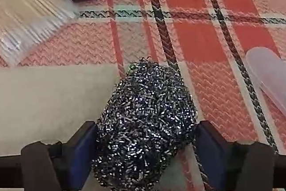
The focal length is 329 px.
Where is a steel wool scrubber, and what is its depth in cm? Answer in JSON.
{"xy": [146, 129], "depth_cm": 13.3}
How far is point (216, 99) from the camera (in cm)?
19.7
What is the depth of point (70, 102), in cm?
17.5
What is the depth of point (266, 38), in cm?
24.5
